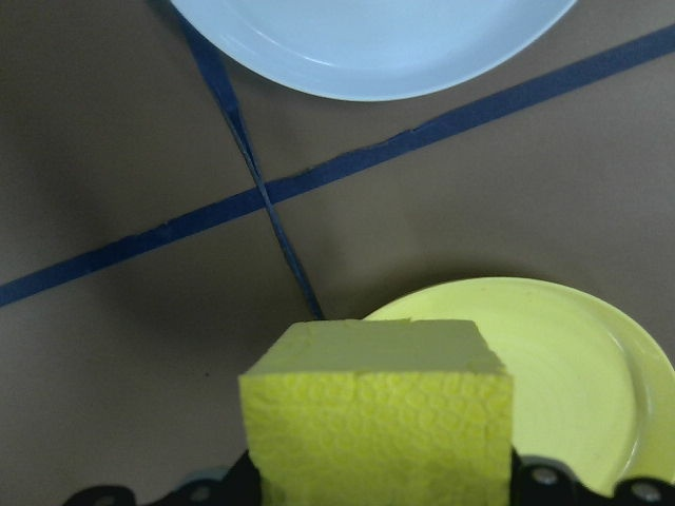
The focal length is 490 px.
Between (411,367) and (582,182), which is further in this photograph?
(582,182)

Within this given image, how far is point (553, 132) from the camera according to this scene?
0.692 ft

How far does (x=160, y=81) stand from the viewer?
21.3cm

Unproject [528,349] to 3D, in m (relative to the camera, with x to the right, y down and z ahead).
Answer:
(0.093, 0.049, 0.243)

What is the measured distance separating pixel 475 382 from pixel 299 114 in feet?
0.475

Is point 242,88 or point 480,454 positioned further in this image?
point 242,88

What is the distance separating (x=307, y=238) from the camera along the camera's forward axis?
0.232m

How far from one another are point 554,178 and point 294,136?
11.7 cm

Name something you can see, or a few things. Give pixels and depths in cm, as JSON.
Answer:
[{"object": "yellow plate", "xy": [575, 359], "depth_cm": 24.4}, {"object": "yellow block", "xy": [374, 423], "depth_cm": 11.9}]

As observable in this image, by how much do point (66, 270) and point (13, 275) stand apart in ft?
0.098

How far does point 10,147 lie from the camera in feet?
0.741

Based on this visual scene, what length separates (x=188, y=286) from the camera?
24.3cm

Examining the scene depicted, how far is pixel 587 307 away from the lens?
23.0 centimetres

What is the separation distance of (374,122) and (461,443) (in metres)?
0.142

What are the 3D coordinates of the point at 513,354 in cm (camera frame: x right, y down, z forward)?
(8.6, 5.1, 24.4)

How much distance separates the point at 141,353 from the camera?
0.844 feet

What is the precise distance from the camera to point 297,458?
4.79 inches

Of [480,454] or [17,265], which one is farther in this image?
[17,265]
